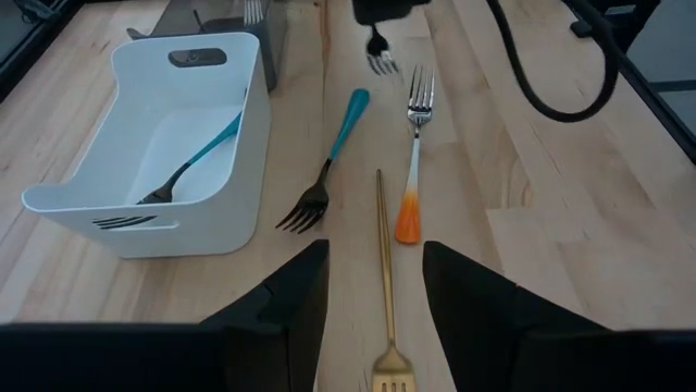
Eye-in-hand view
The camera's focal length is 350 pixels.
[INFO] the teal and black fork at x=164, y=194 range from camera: 291mm
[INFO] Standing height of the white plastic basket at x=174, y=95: 80mm
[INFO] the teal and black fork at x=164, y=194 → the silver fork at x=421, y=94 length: 274mm
